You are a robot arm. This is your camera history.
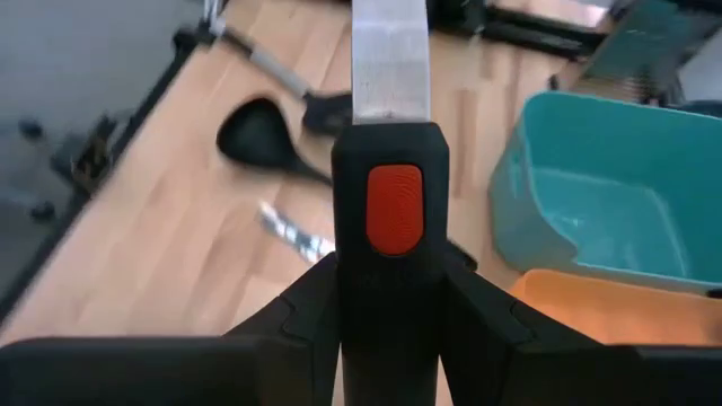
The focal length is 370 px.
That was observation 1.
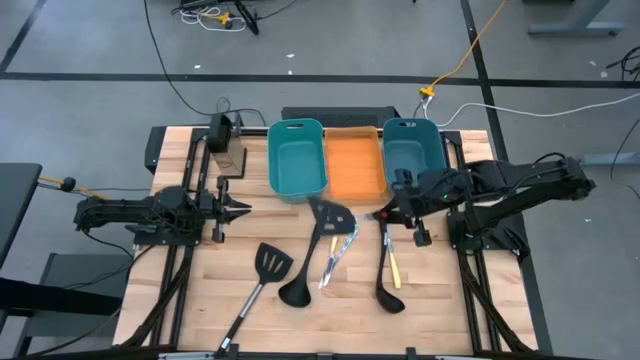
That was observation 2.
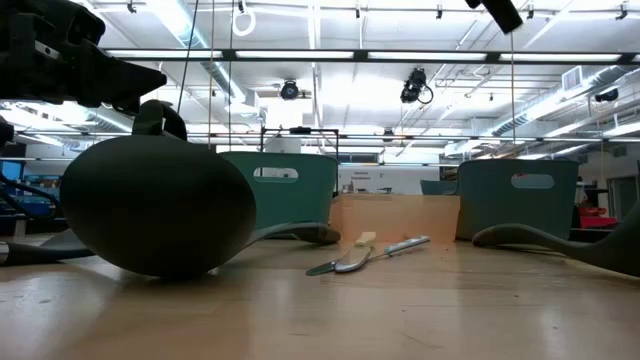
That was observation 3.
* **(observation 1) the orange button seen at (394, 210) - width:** 0.013 m
